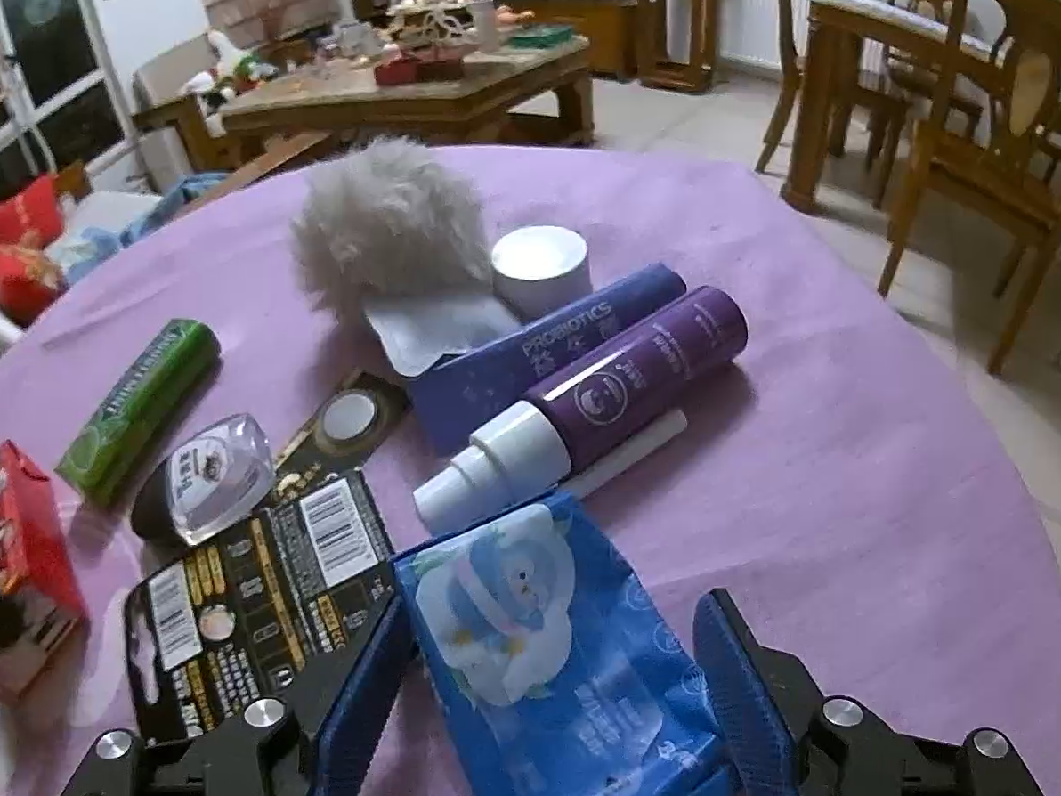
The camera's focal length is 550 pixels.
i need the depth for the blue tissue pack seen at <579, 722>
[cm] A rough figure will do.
9 cm
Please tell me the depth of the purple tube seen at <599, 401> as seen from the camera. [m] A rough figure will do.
0.13 m
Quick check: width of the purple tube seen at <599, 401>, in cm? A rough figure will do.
2 cm
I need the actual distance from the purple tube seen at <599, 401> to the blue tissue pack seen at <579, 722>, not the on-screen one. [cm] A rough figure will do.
7 cm
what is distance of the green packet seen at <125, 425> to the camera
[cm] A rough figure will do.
15 cm
